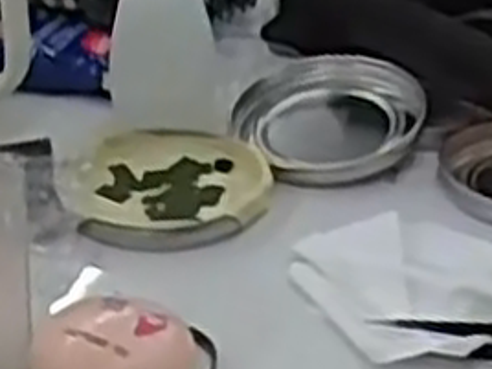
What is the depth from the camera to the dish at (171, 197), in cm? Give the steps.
Edges: (68, 190), (272, 190)
Actual size across the view ≈ 7.8 cm
Size in the image = 272 - 68 = 204 px
Focal length ≈ 1350 px
Distance from the camera = focal length · actual size / size in the image = 1350 · 7.8 / 204 = 51.6 cm
